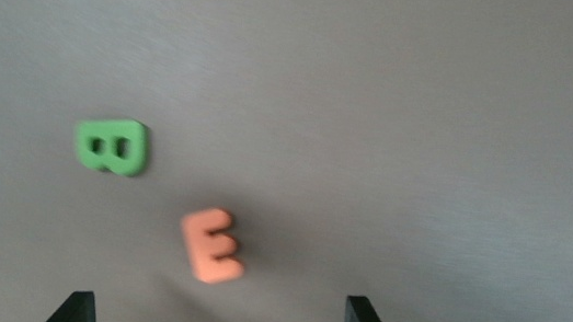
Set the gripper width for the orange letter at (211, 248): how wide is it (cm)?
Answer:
2.2
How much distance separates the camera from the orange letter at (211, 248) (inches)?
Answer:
7.7
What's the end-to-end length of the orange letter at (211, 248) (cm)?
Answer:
3.3
